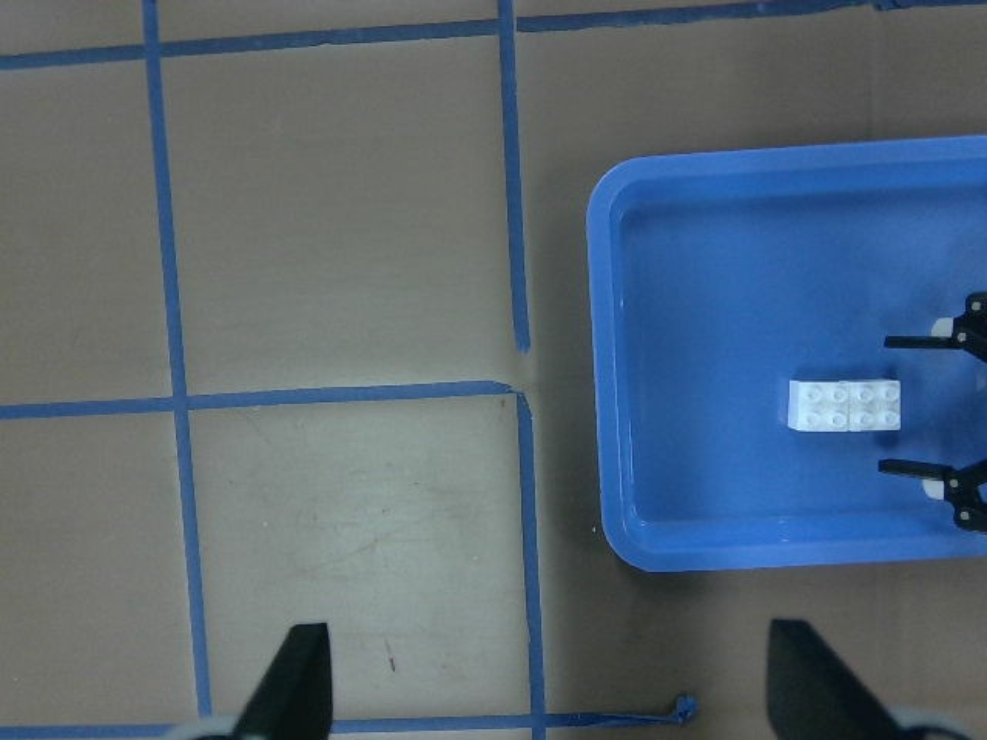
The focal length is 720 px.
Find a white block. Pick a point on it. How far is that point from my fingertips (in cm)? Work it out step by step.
Where the fingertips would meet: pixel (552, 629), depth ≈ 16.0 cm
White block: pixel (821, 404), depth ≈ 46.7 cm
Ahead = object depth - fingertip depth = 46.7 - 16.0 = 30.7 cm
Right of the fingertips ≈ 19.9 cm
Down from the fingertips ≈ -3.7 cm
Distance = sqrt(ahead^2 + right^2 + down^2) = sqrt(30.7^2 + 19.9^2 + (-3.7)^2) = 36.8 cm
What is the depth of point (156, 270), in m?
0.499
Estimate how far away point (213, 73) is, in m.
0.487
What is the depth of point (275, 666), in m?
0.125
